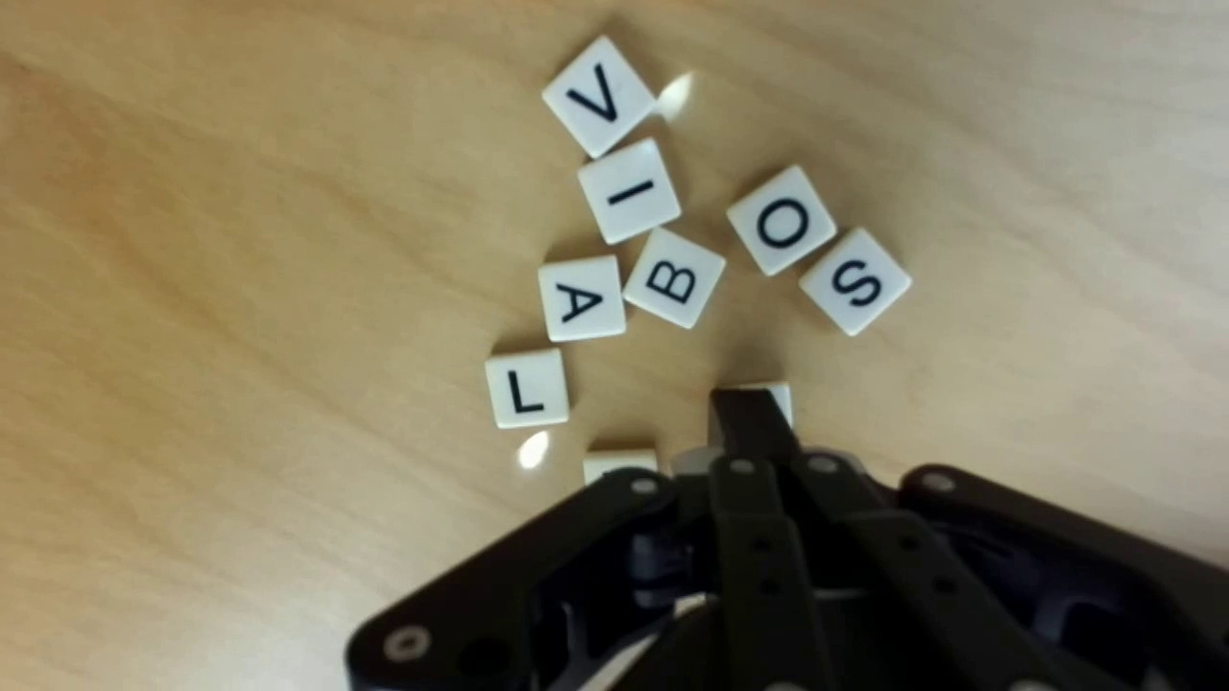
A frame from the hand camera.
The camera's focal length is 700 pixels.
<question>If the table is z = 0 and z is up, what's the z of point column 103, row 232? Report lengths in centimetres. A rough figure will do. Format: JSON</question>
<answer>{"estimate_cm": 0}</answer>
